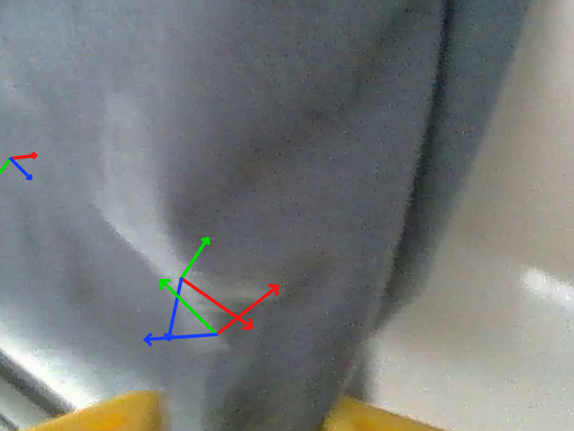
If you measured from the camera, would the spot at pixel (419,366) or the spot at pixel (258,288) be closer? spot at pixel (258,288)
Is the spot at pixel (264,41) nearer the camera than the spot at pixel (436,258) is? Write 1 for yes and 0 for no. 1
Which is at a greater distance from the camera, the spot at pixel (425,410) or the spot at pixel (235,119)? spot at pixel (425,410)
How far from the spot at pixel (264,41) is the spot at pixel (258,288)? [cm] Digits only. 4.4
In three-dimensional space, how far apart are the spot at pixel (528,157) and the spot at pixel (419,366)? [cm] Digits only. 5.4
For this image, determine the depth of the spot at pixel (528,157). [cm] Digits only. 11.0
